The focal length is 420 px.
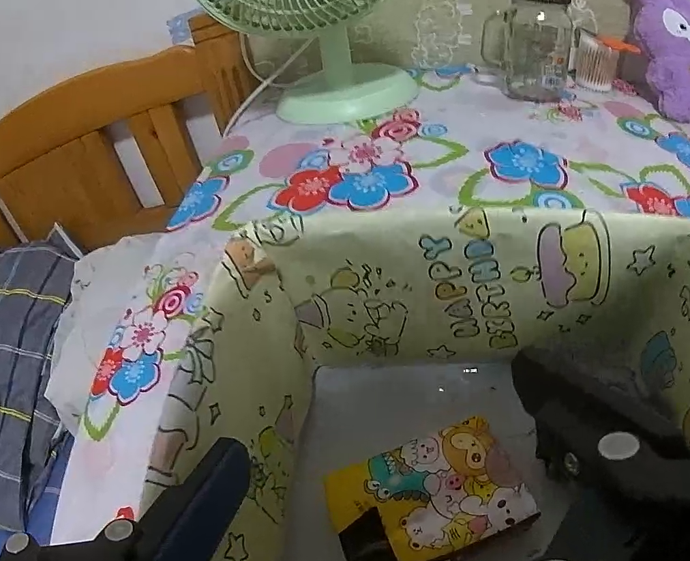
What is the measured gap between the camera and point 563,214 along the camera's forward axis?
13.7 cm

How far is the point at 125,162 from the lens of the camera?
690mm

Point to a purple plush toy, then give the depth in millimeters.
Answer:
(681, 51), 350 millimeters

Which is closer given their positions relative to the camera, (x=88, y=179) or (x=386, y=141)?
(x=386, y=141)

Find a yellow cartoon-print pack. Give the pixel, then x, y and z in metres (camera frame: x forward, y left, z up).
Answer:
[436, 501], at (0.135, -0.031, -0.081)

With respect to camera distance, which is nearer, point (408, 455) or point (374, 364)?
point (408, 455)

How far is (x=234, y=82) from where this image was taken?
0.552 metres

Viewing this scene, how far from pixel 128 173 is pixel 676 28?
0.909 m

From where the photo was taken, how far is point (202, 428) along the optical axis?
0.379 feet

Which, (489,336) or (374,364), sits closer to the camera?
(489,336)

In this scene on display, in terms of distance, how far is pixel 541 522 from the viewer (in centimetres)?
14.0

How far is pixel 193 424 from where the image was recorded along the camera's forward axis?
11.2cm

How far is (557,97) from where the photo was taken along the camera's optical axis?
1.388 ft

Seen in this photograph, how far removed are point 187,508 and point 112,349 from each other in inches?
9.08

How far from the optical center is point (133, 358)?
0.258m

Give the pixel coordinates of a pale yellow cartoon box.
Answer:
(415, 297)

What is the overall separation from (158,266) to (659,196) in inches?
16.88

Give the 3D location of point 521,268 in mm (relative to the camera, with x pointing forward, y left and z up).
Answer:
(151, -67, 5)

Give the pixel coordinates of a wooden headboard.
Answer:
(74, 147)

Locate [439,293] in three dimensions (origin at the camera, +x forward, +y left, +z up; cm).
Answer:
(16.3, -3.7, -0.5)

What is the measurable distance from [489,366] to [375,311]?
0.067m
